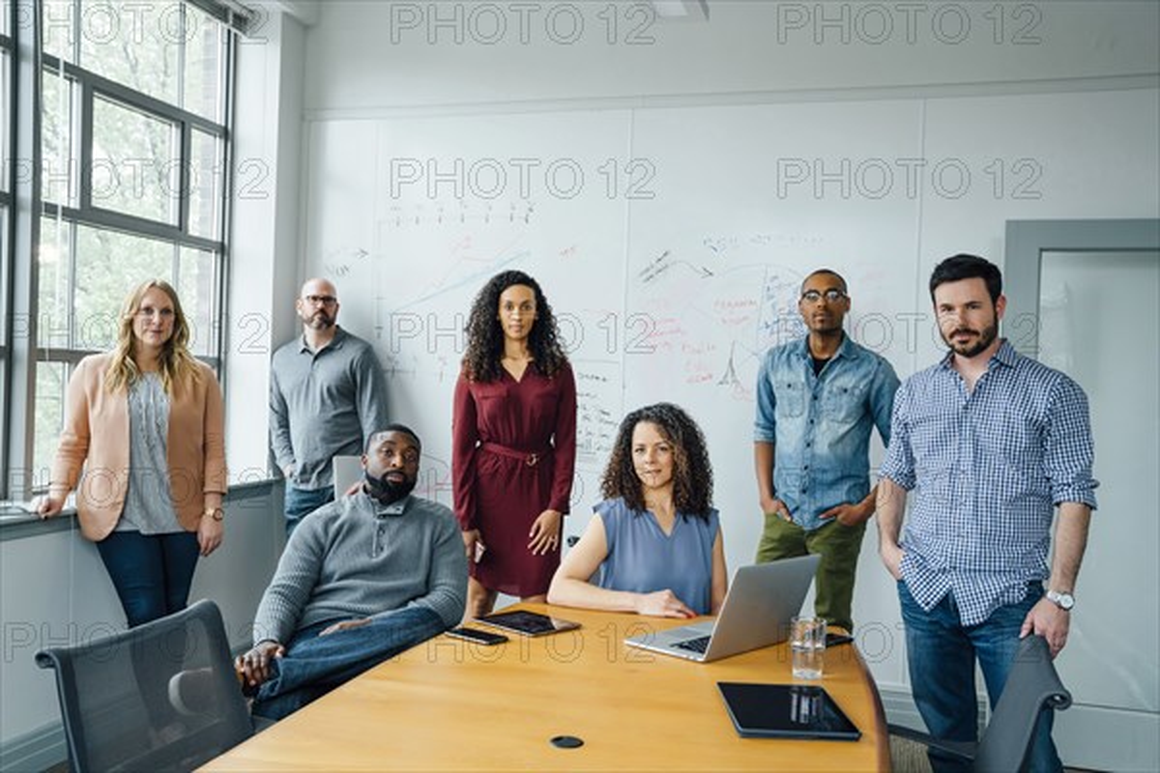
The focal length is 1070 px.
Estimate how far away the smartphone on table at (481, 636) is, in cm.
238.1
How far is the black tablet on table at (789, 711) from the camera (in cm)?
189.8
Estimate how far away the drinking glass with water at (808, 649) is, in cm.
223.2
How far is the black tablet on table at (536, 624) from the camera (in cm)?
253.9
